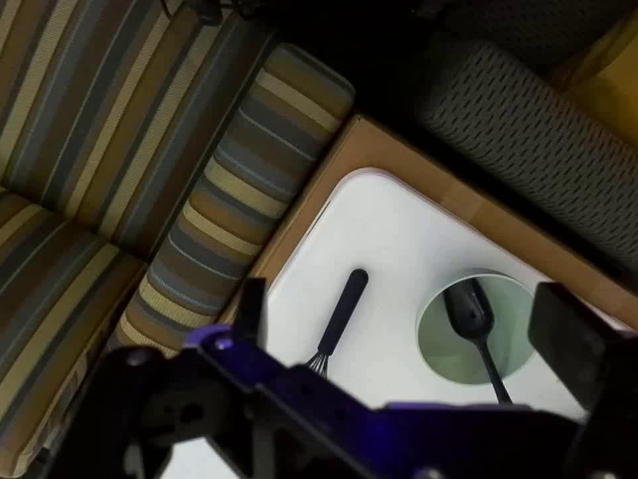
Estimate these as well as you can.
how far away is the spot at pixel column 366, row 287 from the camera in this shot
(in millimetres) 639 mm
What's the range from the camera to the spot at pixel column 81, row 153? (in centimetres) 82.8 cm
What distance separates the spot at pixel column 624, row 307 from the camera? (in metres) 0.688 m
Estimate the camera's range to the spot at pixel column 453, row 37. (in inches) 26.5 in
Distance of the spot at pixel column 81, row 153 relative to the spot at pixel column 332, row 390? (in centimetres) 86.0 cm
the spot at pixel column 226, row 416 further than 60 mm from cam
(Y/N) Y
